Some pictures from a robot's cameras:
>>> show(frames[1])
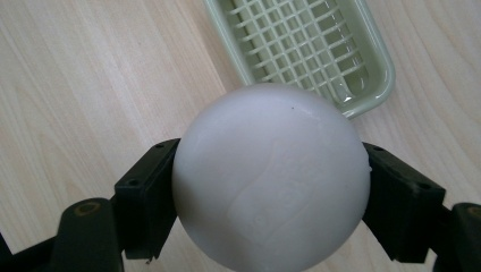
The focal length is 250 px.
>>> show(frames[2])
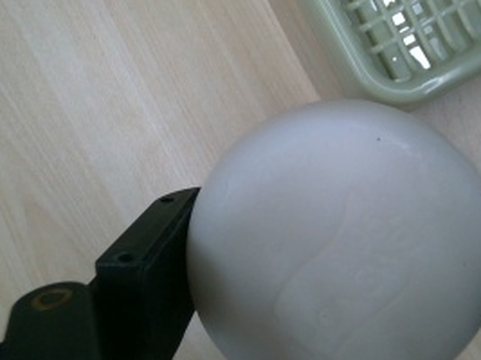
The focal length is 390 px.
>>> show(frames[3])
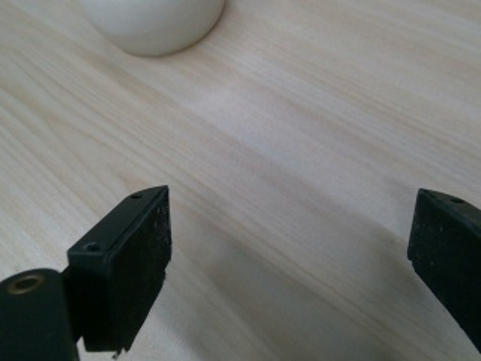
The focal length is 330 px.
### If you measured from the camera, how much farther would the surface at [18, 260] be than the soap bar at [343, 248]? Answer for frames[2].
13.4 cm.

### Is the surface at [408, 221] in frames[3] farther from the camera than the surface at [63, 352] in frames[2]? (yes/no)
Yes.

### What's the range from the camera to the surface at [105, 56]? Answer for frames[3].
16.0 cm.

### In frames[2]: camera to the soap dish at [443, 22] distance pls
14.7 cm.

